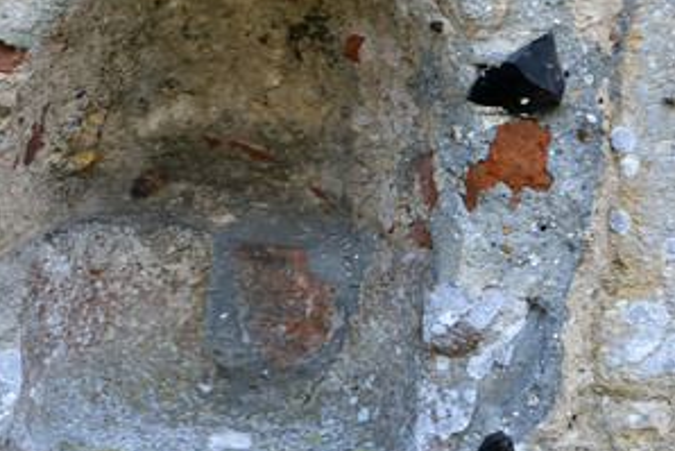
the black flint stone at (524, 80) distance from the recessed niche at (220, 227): 30 cm
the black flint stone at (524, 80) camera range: 124 cm
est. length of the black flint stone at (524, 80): 7 cm
